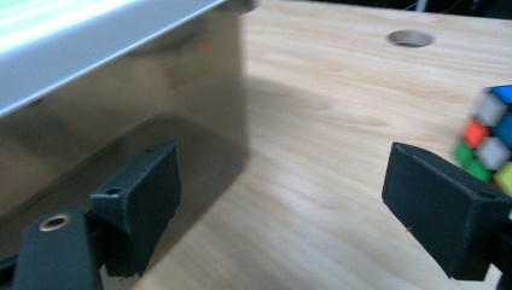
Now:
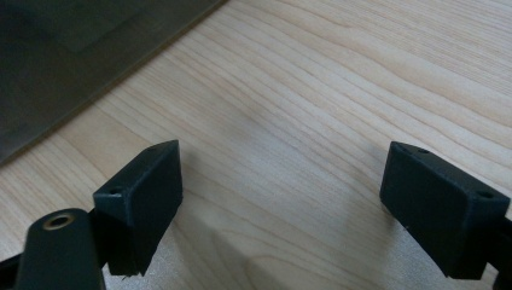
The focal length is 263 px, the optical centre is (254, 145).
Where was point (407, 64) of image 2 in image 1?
[391, 251]
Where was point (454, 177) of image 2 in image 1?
on the gripper
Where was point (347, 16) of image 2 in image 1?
[331, 195]
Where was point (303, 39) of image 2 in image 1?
[293, 225]
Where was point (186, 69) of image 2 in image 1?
[190, 265]
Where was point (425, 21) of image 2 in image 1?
hidden
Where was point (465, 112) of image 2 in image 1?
out of view
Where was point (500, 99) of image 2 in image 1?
out of view
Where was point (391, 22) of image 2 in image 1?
[372, 200]
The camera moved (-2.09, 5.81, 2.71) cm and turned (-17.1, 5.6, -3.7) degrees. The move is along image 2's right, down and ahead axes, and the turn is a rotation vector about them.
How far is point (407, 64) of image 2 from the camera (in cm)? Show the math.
In image 1: (391, 251)
Lens distortion: small
Corrected for the turn = (391, 251) rotated by (17.1, -5.6, 3.7) degrees = (348, 172)
Disparity in y = 172 - 64 = 108 px
Pixels from centre = 172 - 145 = 27 px
Depth = (focal length × move down - pixels from centre × move ahead) / disparity = (263 × 5.81 - 27 × 2.71) / 108 = (1528.03 - 73.17) / 108 = 1454.86 / 108 = 13.5 cm
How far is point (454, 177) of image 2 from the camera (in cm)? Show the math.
In image 1: it moves with the camera, so can't triangulate
Depth by eye ≈ 6.6 cm
